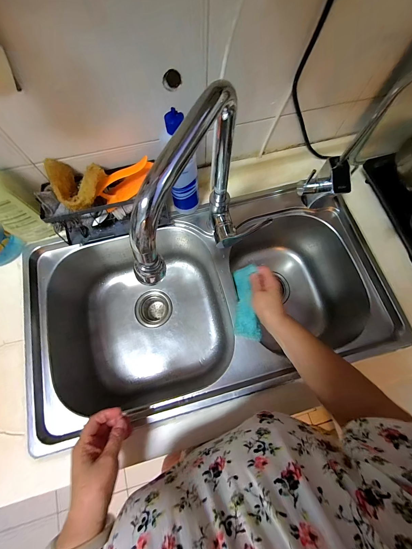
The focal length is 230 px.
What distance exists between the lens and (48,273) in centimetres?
51.6

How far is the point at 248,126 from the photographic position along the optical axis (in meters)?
0.484

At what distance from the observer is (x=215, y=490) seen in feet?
0.839

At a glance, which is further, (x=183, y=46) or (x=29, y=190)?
(x=29, y=190)

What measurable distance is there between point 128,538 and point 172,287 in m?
0.519

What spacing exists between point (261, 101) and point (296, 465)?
576 millimetres

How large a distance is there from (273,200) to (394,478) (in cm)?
54.4

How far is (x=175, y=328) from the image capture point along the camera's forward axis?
675 mm

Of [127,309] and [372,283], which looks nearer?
[372,283]

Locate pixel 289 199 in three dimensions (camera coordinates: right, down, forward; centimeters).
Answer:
(21.2, -19.3, 58.4)

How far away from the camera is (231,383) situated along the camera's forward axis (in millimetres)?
453

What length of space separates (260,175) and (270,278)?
0.967 ft

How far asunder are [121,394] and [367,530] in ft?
1.827

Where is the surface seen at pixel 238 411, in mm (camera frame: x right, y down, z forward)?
(60, 253, 428)

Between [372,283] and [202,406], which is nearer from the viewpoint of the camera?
[202,406]

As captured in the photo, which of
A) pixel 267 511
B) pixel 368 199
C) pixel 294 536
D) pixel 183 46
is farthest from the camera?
pixel 368 199

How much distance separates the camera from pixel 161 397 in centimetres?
61.8

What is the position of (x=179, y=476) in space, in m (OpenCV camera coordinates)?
(-0.033, 0.253, 0.290)

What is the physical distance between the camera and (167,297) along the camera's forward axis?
697 mm

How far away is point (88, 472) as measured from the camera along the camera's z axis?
0.301 meters

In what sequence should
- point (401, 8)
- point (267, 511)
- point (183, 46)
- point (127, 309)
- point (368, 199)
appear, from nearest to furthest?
point (267, 511) → point (183, 46) → point (401, 8) → point (368, 199) → point (127, 309)

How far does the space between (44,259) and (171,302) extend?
33.9 centimetres

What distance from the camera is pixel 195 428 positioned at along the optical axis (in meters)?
0.416
